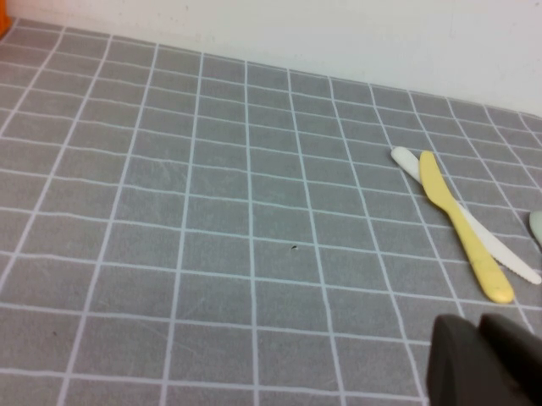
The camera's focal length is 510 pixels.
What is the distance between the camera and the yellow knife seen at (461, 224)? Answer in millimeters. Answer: 438 mm
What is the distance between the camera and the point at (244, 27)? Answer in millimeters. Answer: 581 mm
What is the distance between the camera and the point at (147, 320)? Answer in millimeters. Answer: 310 mm
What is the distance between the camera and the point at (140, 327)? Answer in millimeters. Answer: 305 mm
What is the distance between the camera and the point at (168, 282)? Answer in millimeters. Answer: 334 mm
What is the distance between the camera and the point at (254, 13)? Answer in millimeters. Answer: 571 mm
